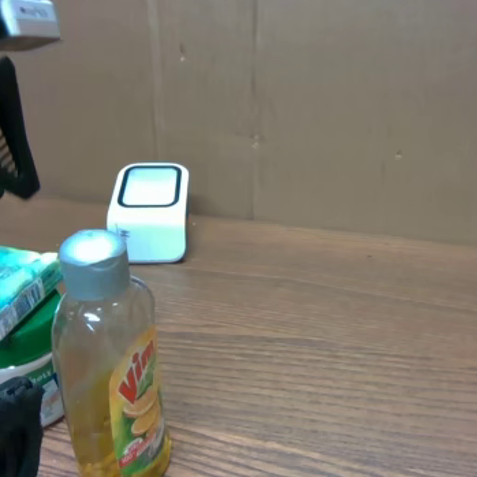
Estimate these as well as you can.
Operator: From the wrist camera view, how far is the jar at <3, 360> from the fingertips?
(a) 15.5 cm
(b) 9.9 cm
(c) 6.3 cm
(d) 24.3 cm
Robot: (d)
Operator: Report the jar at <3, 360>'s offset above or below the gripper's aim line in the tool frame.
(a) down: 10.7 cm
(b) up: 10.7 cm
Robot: (a)
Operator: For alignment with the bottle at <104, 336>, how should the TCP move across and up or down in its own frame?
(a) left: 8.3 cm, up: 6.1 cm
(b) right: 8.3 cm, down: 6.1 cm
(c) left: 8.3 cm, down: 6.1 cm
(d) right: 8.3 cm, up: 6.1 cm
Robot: (c)
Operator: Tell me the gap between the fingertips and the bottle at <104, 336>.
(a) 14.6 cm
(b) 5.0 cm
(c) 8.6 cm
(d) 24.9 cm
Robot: (a)
